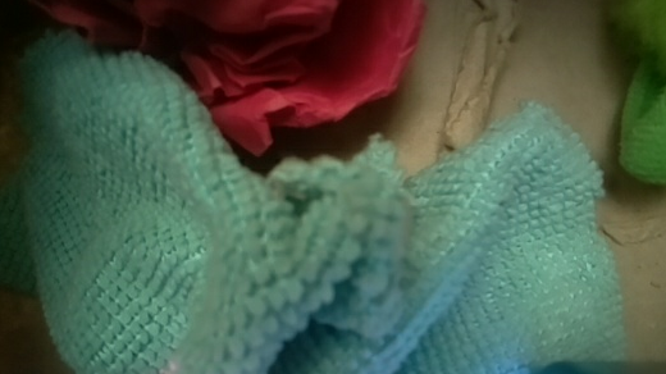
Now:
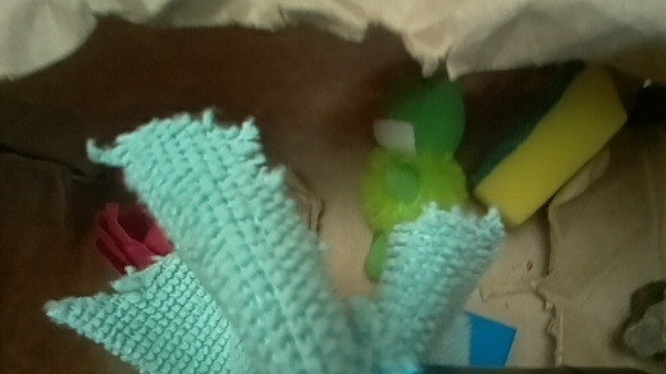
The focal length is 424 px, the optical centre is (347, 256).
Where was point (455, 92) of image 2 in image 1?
out of view
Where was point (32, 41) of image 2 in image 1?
out of view
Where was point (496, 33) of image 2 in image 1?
out of view
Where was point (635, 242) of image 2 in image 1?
out of view
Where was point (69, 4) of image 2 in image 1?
out of view
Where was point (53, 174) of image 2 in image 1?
out of view
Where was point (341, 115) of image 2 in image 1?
out of view
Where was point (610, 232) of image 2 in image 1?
out of view
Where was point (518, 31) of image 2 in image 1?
out of view
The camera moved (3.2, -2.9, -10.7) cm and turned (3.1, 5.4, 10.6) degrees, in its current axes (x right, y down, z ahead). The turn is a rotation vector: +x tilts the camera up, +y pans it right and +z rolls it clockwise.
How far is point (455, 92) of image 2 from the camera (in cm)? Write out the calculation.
Match in image 1: out of view, so can't triangulate
Depth by eye ≈ 15.8 cm
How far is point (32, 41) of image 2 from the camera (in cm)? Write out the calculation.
Match in image 1: out of view, so can't triangulate
Depth by eye ≈ 7.9 cm
